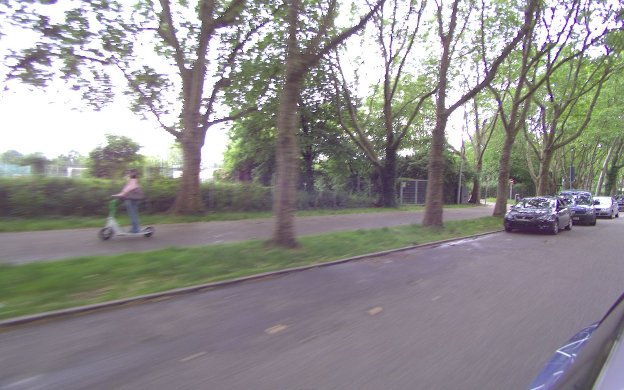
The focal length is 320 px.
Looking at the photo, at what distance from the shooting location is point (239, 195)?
637 inches

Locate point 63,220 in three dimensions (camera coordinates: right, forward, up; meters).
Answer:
(-7.86, 10.36, -0.89)

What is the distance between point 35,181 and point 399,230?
12.7 meters

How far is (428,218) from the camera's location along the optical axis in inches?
499

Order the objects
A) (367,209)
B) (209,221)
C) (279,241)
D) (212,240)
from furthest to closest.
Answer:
(367,209)
(209,221)
(212,240)
(279,241)

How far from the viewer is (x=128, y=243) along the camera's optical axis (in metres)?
7.97

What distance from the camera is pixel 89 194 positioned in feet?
44.5

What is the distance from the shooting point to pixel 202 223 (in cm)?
1154

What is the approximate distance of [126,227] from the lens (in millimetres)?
8719

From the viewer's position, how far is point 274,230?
806 centimetres

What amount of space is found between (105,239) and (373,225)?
922cm

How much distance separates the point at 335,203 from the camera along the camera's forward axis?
20.8 m

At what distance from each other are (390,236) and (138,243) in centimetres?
714

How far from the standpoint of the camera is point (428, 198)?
12757mm

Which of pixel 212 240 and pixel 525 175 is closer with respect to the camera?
pixel 212 240

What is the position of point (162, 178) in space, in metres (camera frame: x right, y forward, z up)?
(-6.19, 13.73, 0.51)

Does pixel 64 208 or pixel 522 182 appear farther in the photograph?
pixel 522 182

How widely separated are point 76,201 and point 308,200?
11147 millimetres

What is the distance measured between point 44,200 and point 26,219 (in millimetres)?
2088

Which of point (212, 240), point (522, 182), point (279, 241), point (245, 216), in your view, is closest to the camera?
point (279, 241)

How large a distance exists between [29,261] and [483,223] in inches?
641

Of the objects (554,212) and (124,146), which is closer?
(554,212)

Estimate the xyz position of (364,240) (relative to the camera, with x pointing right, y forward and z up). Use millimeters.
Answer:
(1662, 9386, -1369)
